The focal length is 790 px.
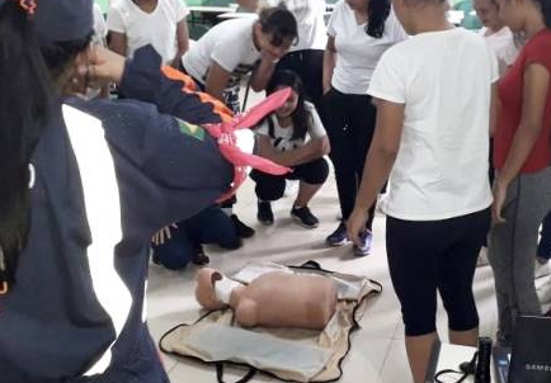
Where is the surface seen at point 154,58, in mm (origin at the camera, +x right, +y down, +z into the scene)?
(-200, -220, 1330)

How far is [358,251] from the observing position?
13.3 ft

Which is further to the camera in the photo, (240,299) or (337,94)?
(337,94)

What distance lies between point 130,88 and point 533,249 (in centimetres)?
176

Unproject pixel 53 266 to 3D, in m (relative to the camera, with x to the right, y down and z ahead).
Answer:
(-0.29, 0.10, 1.06)

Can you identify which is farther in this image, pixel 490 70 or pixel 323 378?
pixel 323 378

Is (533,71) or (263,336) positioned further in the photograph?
(263,336)

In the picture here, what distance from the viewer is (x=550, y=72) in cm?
234

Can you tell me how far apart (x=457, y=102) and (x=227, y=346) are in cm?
141

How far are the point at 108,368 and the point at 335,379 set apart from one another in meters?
1.86

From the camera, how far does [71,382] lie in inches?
44.3

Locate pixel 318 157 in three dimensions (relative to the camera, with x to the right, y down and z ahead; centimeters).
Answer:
(23, -18, 424)

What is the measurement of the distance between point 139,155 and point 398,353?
2211 mm

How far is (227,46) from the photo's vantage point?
3.66 m

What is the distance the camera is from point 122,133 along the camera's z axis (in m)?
1.10

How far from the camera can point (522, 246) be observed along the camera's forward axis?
2.62 metres

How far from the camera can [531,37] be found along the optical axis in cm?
241

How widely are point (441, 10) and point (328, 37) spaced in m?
1.94

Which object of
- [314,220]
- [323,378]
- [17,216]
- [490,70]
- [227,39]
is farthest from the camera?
[314,220]

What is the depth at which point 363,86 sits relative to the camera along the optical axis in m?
3.78

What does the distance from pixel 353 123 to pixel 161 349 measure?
1482mm

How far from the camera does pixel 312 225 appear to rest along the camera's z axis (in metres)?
4.48

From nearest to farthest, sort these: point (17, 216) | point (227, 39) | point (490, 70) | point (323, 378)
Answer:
point (17, 216)
point (490, 70)
point (323, 378)
point (227, 39)
